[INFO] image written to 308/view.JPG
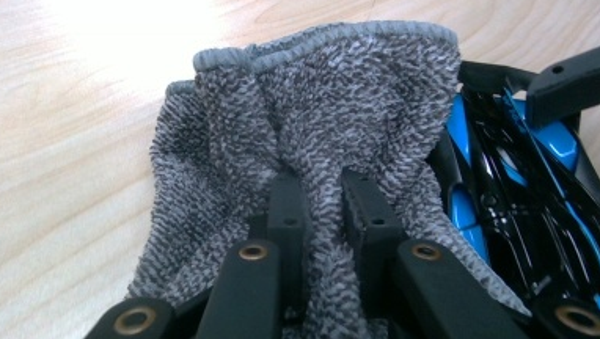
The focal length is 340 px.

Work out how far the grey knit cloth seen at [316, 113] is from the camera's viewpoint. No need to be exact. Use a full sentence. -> The camera is separated from the grey knit cloth seen at [316, 113] by 9 centimetres.
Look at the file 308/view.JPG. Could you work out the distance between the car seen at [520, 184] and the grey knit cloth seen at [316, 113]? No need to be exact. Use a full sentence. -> Measured in 3D, the distance from the car seen at [520, 184] to the grey knit cloth seen at [316, 113] is 7 centimetres.
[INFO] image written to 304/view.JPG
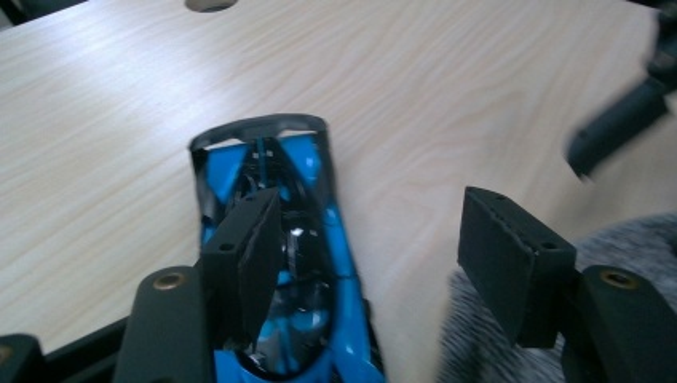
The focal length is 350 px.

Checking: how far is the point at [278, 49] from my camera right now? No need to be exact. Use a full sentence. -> The scene depth at the point at [278, 49] is 27 centimetres.
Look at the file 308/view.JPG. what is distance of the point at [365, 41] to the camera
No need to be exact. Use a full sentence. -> The range from the camera to the point at [365, 41] is 9 centimetres.
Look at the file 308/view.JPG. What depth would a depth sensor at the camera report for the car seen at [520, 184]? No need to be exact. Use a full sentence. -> The car seen at [520, 184] is at a depth of 11 centimetres.
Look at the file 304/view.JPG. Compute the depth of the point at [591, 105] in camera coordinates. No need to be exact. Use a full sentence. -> The camera's distance to the point at [591, 105] comes out to 23 centimetres.
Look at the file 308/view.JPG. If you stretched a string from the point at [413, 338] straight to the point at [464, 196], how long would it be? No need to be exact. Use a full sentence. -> The actual distance between the point at [413, 338] and the point at [464, 196] is close to 6 centimetres.
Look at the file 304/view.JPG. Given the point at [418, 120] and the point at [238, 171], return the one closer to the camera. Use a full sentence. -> Between the point at [418, 120] and the point at [238, 171], the one closer to the camera is the point at [238, 171].
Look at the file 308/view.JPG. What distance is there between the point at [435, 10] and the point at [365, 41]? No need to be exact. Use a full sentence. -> The straight-line distance between the point at [435, 10] and the point at [365, 41] is 15 centimetres.
